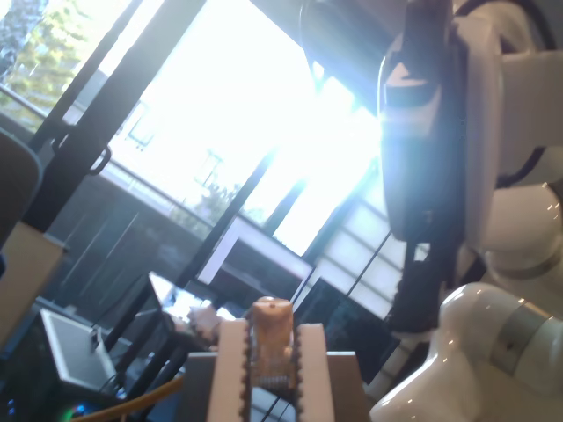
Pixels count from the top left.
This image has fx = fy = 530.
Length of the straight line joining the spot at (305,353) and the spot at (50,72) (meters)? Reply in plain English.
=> Straight line: 2.74 m.
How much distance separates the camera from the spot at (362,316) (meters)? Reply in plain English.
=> It's 2.36 m away.
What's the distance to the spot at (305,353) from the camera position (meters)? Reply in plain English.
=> The camera is 0.12 m from the spot at (305,353).
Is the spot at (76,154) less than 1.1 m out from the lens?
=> No.
